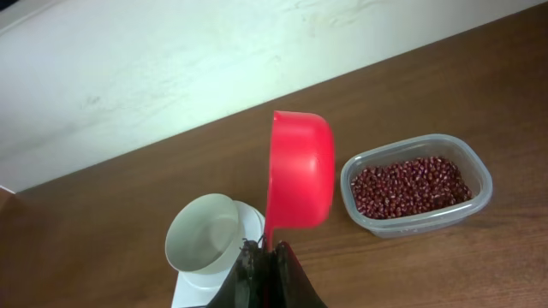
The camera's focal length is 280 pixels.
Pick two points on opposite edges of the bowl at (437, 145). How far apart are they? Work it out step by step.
Physical size ≈ 16.3 cm
Opposite edges: (344, 203), (485, 168)
Size in pixels = √((485 − 344)² + (203 − 168)²) = 145 px
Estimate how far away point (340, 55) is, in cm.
61.8
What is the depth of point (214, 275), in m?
0.389
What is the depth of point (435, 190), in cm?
35.3
